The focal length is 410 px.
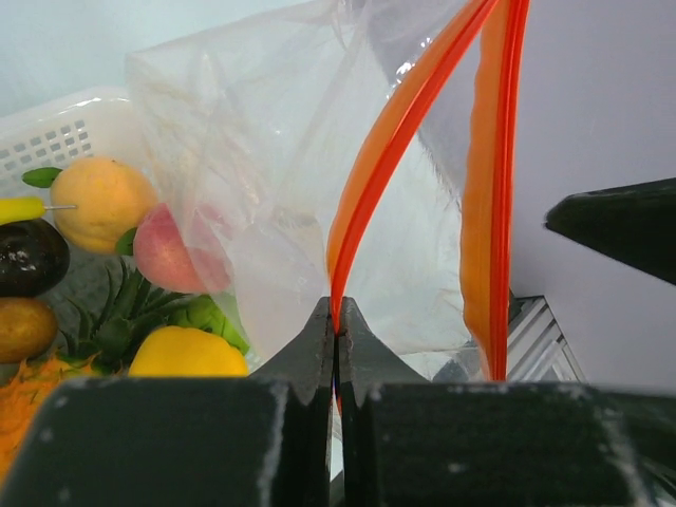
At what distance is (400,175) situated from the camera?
0.572 meters

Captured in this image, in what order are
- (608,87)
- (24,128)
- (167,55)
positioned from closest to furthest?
(24,128) < (167,55) < (608,87)

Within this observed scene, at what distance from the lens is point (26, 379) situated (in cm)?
25.9

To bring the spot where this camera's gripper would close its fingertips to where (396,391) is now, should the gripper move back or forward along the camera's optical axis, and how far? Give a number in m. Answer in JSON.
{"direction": "back", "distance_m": 0.115}

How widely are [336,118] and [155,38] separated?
213mm

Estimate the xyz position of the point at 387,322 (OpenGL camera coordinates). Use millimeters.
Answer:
(55, -80, -504)

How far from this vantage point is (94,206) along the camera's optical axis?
0.301 m

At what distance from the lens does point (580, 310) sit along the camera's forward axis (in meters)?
0.643

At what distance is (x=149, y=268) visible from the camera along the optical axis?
11.34 inches

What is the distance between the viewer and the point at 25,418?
24.3cm

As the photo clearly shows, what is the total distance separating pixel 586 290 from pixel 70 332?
0.654m

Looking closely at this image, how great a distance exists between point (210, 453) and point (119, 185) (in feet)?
1.086

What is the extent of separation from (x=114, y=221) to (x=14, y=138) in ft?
0.257

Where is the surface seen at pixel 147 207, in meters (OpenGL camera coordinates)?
(-0.154, 0.039, -0.326)

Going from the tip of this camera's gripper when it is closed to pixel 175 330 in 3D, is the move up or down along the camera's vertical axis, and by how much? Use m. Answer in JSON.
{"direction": "down", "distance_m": 0.036}

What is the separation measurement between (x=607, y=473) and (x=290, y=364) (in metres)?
0.064

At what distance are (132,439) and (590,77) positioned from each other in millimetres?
599

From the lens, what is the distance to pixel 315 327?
110mm

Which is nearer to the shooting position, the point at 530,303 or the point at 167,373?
the point at 167,373

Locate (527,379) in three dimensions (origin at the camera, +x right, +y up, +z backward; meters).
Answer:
(0.281, -0.186, -0.620)

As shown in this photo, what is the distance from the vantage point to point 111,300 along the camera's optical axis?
12.65 inches

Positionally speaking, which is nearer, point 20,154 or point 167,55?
point 20,154

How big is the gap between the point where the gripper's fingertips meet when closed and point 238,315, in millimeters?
204

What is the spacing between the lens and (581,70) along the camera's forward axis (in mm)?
491

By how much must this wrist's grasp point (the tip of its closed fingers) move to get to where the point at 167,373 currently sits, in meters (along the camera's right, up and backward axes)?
(-0.114, -0.060, -0.123)

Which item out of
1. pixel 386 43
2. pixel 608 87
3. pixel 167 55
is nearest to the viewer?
pixel 167 55

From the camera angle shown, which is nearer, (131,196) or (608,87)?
(131,196)
